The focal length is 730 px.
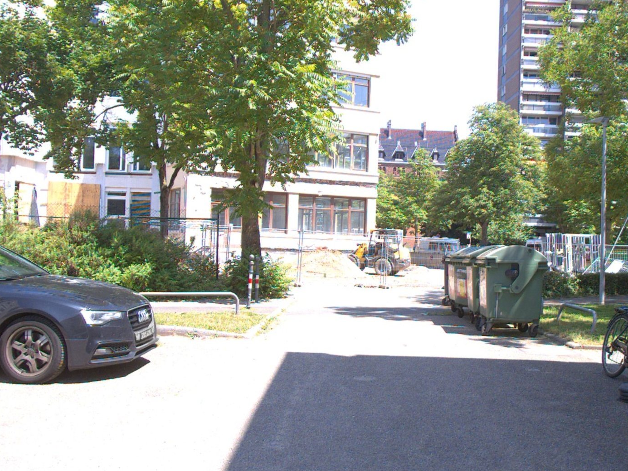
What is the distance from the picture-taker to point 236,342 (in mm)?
10452

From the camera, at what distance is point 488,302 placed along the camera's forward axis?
12.0m

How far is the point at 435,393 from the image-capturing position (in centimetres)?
721

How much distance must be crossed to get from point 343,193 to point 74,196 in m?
18.2

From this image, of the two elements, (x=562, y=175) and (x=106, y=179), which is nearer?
(x=562, y=175)

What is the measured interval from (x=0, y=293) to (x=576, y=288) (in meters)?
19.3

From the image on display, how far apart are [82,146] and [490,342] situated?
22.2 metres

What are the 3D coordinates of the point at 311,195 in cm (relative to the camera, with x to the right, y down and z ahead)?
(-14, -255, 4849)

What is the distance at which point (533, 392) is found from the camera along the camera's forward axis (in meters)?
7.27

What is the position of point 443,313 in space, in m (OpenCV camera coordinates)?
(2.90, 1.67, 16.32)

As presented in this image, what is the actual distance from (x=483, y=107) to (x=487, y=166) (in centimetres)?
443

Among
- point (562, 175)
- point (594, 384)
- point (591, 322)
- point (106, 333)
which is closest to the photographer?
point (106, 333)

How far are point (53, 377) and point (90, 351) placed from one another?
1.41ft

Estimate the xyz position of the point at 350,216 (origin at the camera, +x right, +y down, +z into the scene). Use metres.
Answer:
(2.46, -1.27, 49.76)

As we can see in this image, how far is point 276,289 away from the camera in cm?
1860

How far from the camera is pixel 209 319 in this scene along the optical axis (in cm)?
1252

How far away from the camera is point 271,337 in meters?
11.0

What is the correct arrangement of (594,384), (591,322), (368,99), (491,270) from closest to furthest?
(594,384) < (491,270) < (591,322) < (368,99)

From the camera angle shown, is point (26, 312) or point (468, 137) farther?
point (468, 137)

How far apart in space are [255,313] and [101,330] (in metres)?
6.77

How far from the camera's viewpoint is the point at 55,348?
7.30 metres

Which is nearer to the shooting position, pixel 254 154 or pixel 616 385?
pixel 616 385

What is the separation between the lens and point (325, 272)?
37494 mm
